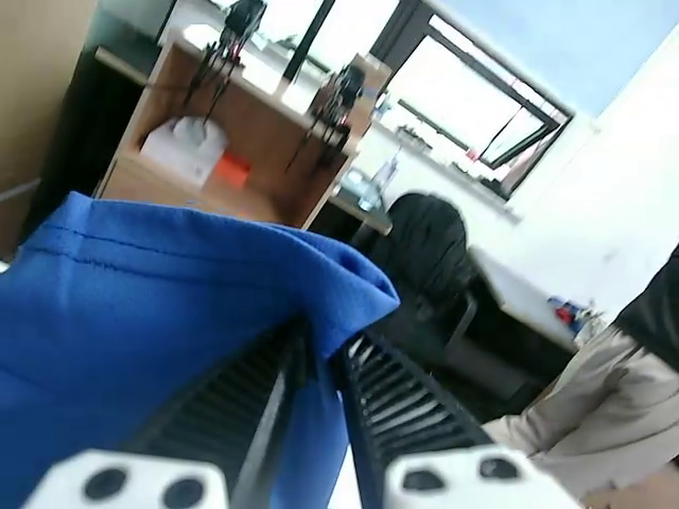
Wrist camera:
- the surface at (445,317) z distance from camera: 95.1 in
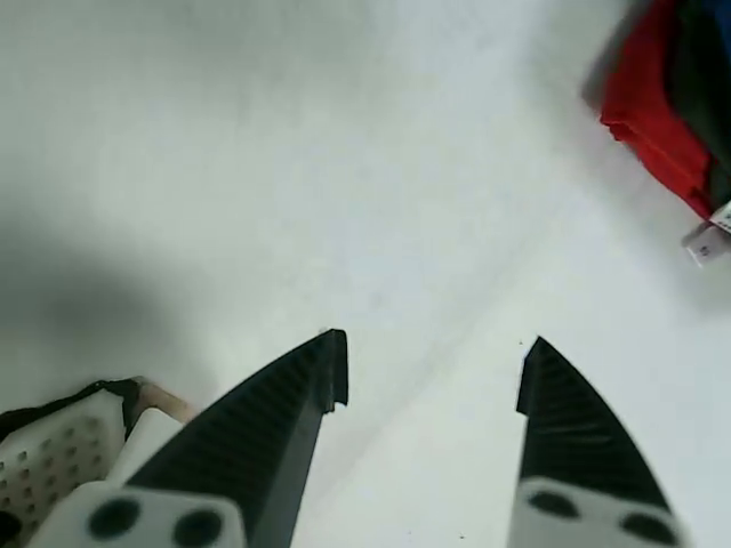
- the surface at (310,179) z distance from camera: 8.0 in
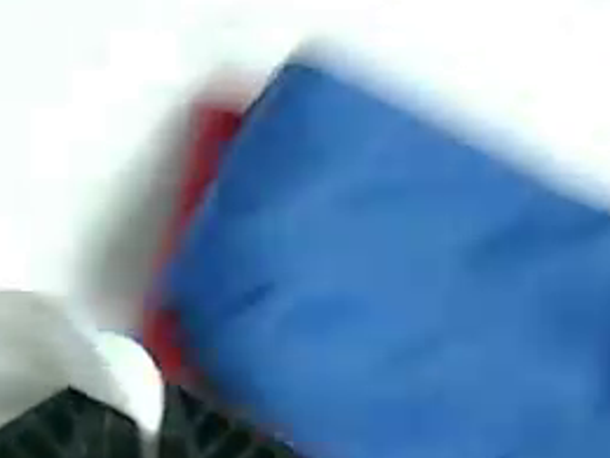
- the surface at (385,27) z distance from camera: 16.3 in
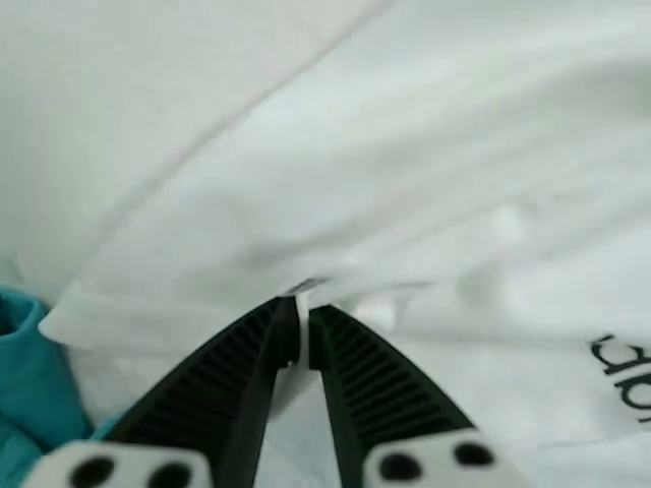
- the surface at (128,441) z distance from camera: 3.3 in
